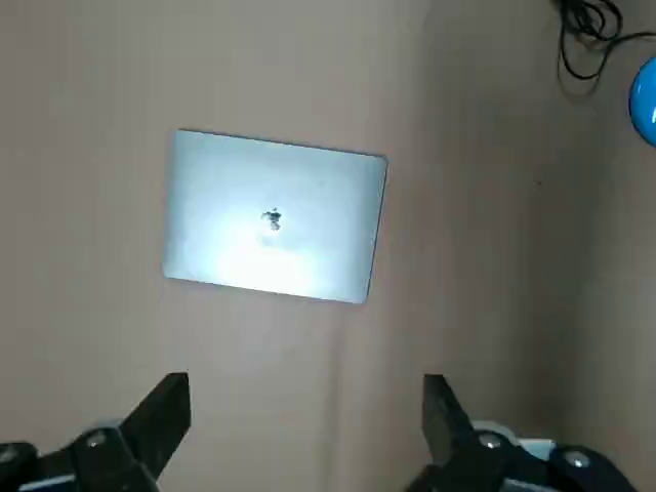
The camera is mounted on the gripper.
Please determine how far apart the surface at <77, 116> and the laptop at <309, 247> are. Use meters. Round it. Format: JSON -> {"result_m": 0.38}
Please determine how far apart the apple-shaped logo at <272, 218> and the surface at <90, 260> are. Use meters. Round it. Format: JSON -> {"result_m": 0.28}
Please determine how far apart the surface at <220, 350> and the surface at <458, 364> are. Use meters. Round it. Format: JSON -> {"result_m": 0.36}
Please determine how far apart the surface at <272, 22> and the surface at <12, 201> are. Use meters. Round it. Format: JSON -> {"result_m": 0.46}
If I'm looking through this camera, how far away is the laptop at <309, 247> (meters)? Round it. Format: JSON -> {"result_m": 0.58}
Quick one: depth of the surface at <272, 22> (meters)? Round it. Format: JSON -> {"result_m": 0.55}
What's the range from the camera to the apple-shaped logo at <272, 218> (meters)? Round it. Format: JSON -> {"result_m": 0.58}
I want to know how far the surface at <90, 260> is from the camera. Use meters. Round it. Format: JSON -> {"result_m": 0.59}
